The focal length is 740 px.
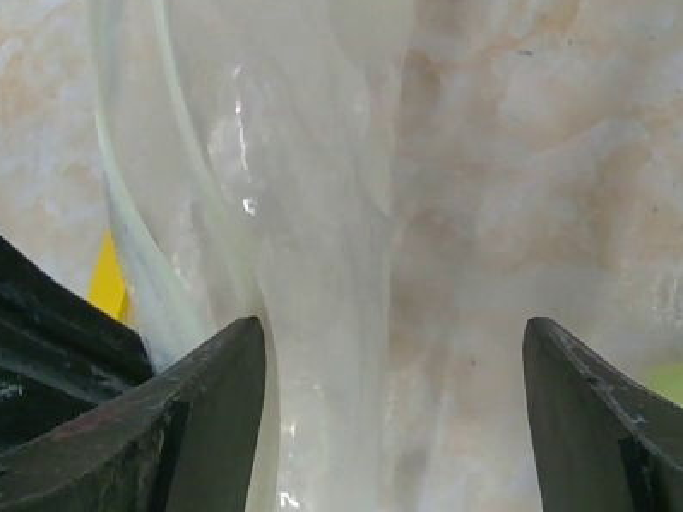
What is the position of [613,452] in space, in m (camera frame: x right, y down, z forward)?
(0.033, 0.023, 0.086)

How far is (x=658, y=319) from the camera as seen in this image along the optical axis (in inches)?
8.88

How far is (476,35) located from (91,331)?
181 mm

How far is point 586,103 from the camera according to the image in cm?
24.2

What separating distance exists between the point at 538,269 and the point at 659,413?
0.521 ft

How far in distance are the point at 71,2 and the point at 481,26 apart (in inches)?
9.74

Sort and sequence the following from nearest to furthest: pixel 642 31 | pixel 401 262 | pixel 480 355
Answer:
pixel 642 31, pixel 480 355, pixel 401 262

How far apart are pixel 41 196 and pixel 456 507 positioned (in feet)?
0.91

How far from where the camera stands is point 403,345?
0.913 ft

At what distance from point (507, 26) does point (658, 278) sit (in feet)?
0.34

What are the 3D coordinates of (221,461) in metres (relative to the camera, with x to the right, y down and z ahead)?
(-0.018, 0.031, 0.116)

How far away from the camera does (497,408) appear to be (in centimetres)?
25.5

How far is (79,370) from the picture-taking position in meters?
0.14

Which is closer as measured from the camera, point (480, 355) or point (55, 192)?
point (480, 355)

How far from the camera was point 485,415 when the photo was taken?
0.26 metres

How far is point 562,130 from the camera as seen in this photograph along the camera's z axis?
9.71 inches

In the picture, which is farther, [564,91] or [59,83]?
[59,83]

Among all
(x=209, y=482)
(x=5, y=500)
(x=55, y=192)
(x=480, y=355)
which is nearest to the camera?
(x=5, y=500)

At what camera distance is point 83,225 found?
390 mm

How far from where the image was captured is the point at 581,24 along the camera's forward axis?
24.4 centimetres

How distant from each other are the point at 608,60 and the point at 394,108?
0.275 ft

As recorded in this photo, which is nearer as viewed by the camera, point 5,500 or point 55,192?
point 5,500

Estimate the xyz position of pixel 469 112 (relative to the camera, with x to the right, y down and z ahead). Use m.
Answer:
(0.048, -0.053, 0.267)
